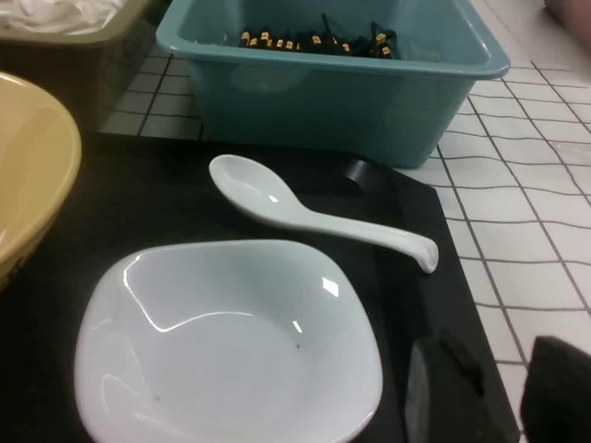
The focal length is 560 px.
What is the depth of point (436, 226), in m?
0.338
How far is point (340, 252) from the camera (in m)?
0.340
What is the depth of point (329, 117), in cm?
39.4
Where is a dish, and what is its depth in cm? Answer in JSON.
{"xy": [224, 344], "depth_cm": 27.8}
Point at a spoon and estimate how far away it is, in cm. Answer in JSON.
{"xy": [310, 219], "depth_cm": 33.8}
